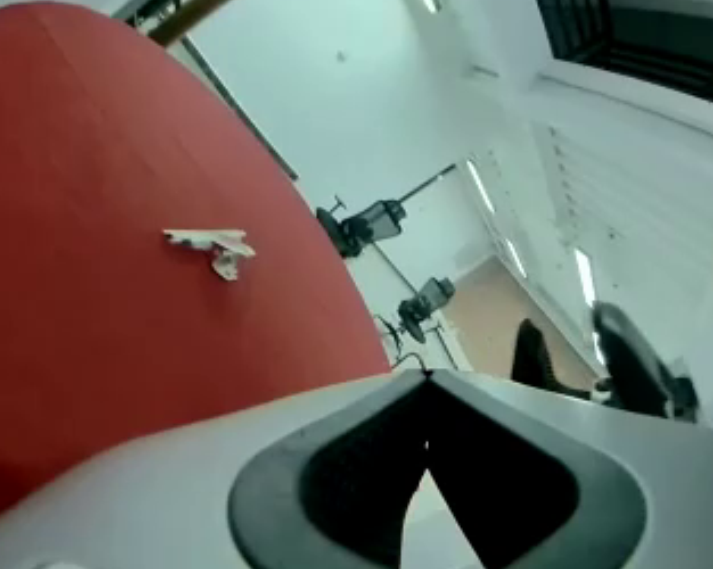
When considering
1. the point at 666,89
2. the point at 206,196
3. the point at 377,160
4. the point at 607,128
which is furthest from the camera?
the point at 377,160

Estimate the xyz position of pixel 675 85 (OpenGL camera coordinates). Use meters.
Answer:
(2.690, 1.609, -1.813)

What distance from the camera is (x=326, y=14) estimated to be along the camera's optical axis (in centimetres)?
312.0

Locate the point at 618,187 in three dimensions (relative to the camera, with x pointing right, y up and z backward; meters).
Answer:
(2.446, 0.834, -2.549)

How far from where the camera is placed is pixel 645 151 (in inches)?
64.81

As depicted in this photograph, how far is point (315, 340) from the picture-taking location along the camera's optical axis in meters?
0.692

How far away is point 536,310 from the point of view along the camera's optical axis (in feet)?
18.261

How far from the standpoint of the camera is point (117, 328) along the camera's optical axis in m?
0.340

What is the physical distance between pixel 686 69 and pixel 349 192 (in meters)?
4.408

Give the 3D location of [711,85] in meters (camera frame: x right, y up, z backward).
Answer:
(2.847, 1.501, -1.549)

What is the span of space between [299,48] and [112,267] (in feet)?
13.189

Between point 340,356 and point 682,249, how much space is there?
3077 millimetres

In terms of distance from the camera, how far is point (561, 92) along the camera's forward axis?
7.669 feet

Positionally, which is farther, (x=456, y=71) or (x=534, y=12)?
(x=456, y=71)

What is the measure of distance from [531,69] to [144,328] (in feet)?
12.066

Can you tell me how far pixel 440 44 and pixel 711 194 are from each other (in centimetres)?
351.9

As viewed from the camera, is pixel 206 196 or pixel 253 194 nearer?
pixel 206 196

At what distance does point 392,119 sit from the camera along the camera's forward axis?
4.185m

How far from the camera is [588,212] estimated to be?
10.901 ft

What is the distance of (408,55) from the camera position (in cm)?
356.9

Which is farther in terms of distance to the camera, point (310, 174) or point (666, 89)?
point (310, 174)

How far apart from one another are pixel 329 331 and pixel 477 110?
458.8 cm

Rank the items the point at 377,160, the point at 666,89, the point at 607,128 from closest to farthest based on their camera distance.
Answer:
the point at 666,89 → the point at 607,128 → the point at 377,160
